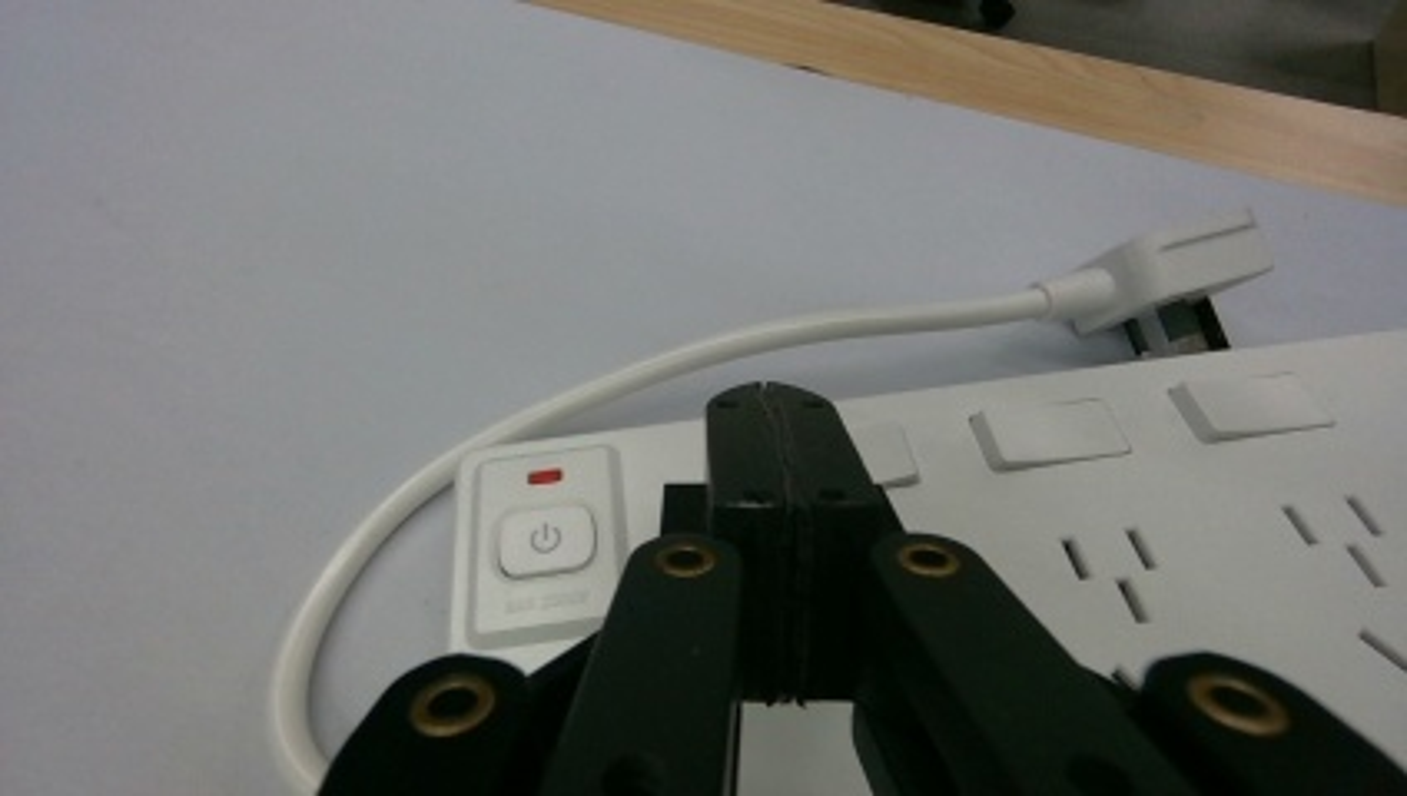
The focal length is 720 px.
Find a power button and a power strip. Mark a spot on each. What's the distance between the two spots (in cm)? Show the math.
Power button: pixel (545, 535), depth: about 13.4 cm
Power strip: pixel (1176, 495), depth: about 13.7 cm
Offset across the image: about 12.0 cm
Depth offset = 13.7 - 13.4 = 0.3 cm
Distance = sqrt(offset across the image^2 + depth offset^2) = sqrt(12.0^2 + 0.3^2) = 12.0 cm
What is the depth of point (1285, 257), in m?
0.212
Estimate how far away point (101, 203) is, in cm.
24.3
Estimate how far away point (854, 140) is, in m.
0.251
